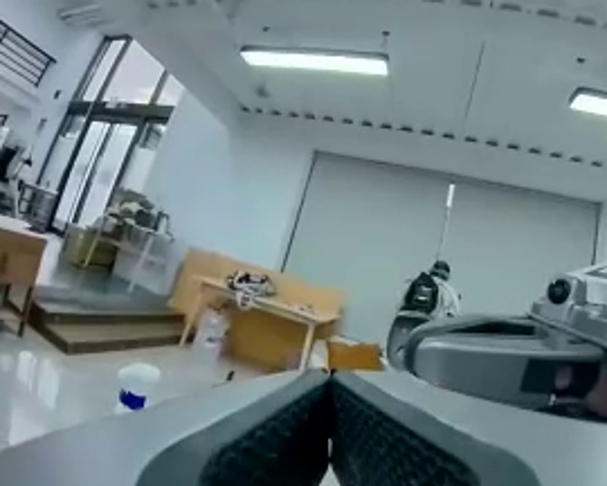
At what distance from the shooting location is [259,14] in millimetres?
2172

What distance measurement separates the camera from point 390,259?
3.702 meters

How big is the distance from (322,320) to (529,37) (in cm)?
265.3

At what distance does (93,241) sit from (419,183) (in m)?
4.076

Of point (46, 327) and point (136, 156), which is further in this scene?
point (136, 156)

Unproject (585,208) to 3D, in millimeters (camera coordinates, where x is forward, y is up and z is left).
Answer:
(3097, 318, -3148)

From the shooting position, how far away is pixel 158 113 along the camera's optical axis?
16.876ft

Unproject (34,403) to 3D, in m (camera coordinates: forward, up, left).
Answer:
(1.500, -0.879, 1.416)

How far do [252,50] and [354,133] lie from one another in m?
1.853

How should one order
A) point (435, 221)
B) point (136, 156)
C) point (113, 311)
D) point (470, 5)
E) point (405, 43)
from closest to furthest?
point (470, 5) → point (405, 43) → point (113, 311) → point (435, 221) → point (136, 156)

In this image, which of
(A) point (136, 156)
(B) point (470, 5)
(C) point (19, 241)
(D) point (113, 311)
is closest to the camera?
(B) point (470, 5)

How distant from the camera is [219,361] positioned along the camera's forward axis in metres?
3.216

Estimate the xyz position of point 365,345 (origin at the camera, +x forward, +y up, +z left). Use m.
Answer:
(3.198, -0.988, -0.582)

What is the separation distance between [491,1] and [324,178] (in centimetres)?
275.0

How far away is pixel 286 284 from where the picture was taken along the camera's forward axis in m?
3.664

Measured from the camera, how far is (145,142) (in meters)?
5.178

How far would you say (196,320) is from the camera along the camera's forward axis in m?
3.333

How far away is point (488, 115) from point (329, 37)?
5.429ft

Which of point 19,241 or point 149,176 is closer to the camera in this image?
point 19,241

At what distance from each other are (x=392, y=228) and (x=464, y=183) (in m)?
0.982

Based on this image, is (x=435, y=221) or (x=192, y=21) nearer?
(x=192, y=21)

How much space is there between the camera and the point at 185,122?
458.2 centimetres

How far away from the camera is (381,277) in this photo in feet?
12.124
